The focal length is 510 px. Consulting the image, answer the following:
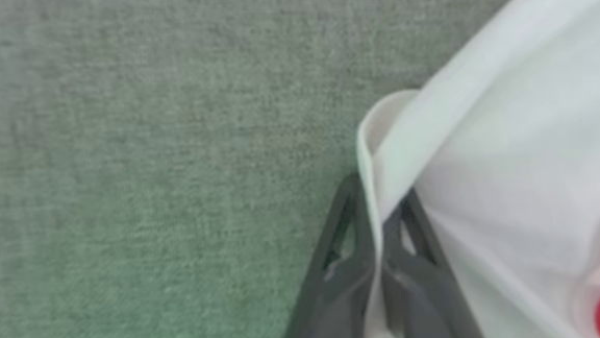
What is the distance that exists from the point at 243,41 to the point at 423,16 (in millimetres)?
35

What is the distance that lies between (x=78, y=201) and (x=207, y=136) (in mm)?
29

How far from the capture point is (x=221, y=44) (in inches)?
3.96

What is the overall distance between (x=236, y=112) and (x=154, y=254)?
33 mm

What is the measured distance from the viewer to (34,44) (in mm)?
105

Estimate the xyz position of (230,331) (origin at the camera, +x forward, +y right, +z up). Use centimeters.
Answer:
(11.2, -1.4, -3.3)

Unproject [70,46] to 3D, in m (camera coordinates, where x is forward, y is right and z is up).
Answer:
(0.104, -0.044, 0.024)

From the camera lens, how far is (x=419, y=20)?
0.10 meters

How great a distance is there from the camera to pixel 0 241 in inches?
4.48

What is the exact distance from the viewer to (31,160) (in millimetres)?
110

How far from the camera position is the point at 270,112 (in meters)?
0.10

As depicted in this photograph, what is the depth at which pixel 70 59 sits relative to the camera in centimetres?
10.5

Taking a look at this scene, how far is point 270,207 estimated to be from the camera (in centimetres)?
10.6

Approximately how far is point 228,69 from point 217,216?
0.097 ft

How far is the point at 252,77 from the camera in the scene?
0.333 feet

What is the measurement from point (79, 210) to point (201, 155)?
0.088ft

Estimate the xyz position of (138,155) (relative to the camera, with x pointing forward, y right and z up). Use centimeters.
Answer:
(10.7, -3.2, 0.3)

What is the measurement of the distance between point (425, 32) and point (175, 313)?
0.08 meters
